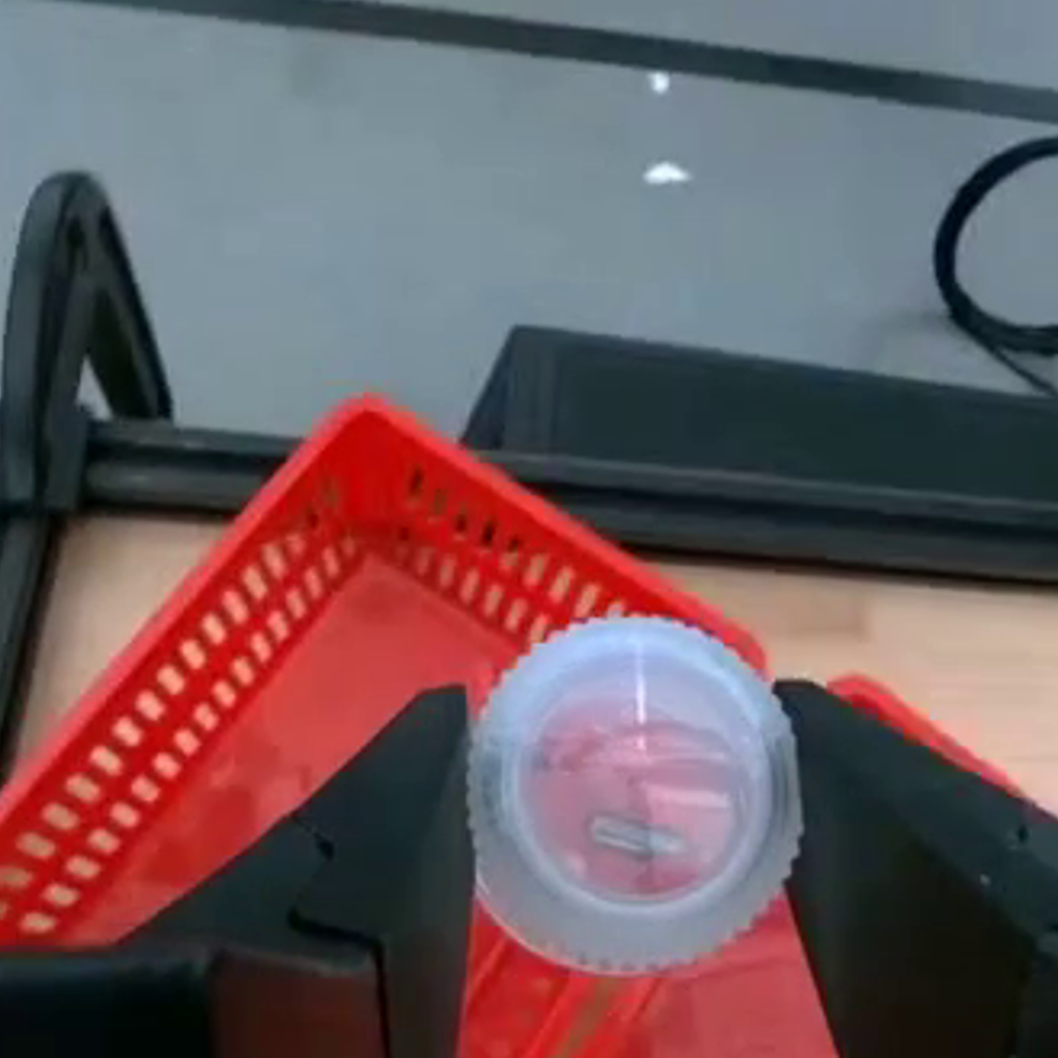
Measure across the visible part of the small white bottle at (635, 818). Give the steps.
Physical size ≈ 3.4 cm
Opposite edges: (635, 619), (635, 972)
Apparent size = 972 − 619 = 353 px
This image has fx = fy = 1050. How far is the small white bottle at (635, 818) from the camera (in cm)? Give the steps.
Depth = focal length × physical size / apparent size = 1050 × 3.4 / 353 = 10.1 cm
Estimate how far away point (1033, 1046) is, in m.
0.059
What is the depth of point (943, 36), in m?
1.585
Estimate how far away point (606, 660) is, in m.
0.102
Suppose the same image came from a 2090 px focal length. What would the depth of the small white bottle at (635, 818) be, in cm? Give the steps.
Depth = focal length × physical size / apparent size = 2090 × 3.4 / 353 = 20.1 cm
